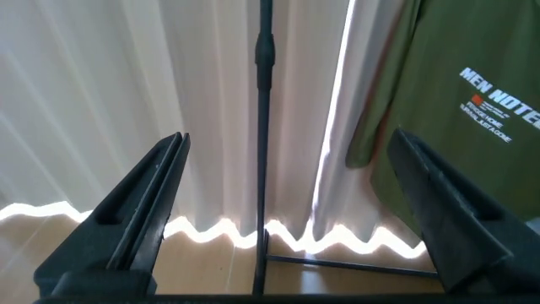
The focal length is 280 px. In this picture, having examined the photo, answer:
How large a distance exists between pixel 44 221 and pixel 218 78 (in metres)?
1.094

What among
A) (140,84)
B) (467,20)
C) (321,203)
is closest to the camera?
(467,20)

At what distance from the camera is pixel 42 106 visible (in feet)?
2.416

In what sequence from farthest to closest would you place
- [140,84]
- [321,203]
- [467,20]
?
[321,203]
[140,84]
[467,20]

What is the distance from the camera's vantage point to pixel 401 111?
0.615 m

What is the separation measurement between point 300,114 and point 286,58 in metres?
0.140

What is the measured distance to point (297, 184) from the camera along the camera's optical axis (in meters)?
0.833

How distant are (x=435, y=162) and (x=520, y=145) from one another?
466mm

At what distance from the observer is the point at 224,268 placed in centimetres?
101.5

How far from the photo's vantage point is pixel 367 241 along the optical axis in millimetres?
1042

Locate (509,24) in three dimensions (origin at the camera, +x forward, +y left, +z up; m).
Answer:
(0.413, -0.361, 0.190)

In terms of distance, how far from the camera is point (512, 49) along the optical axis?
1.366ft

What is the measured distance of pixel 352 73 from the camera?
595 mm

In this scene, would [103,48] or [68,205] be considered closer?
[103,48]

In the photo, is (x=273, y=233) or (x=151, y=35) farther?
(x=273, y=233)

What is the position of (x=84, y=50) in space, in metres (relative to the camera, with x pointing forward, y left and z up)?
(0.619, 0.416, 0.227)

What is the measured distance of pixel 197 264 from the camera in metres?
1.027

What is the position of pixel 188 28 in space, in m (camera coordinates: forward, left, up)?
(0.561, 0.163, 0.250)

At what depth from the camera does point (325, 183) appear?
818 mm

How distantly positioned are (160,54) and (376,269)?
984 millimetres

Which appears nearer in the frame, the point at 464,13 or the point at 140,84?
the point at 464,13

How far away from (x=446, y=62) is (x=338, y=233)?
71.2cm

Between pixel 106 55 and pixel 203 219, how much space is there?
0.661 m
